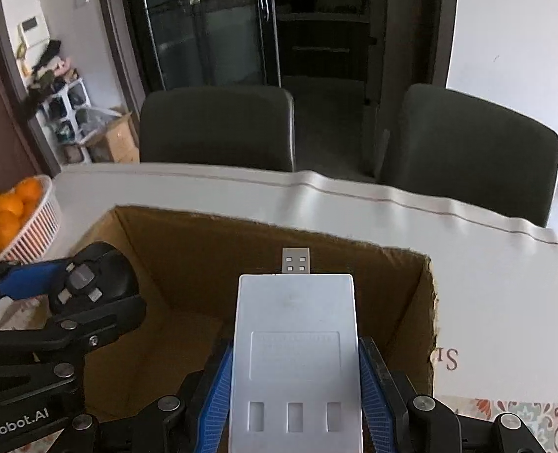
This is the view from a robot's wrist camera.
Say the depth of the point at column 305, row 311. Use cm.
Depth: 11.5 cm.
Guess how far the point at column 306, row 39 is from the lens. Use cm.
Around 266.9 cm.
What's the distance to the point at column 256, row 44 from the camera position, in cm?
The camera is 120.9 cm from the point at column 256, row 44.
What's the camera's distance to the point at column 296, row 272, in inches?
5.2 in from the camera.
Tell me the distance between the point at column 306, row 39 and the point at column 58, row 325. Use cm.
About 325.6 cm.
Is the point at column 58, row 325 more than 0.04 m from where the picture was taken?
Yes
